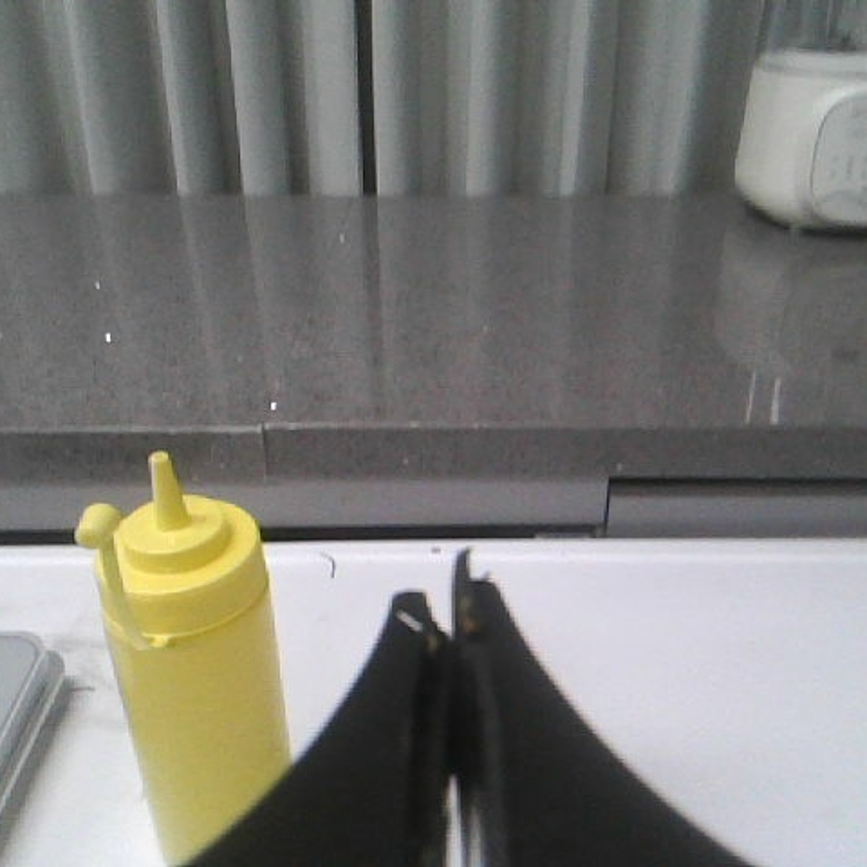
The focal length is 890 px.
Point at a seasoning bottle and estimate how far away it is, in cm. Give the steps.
Pixel: (192, 678)
Edge pixels: (116, 672), (272, 630)
Apparent span = √((272 − 116)² + (672 − 630)²) = 162 px
Actual span ≈ 5.8 cm
Depth = focal length × actual span / apparent span = 890 × 5.8 / 162 = 31.9 cm
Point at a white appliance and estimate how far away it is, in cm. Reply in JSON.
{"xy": [851, 125], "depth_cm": 86.8}
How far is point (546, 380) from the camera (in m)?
0.622
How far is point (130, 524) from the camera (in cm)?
33.2
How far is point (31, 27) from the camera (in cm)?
108.3
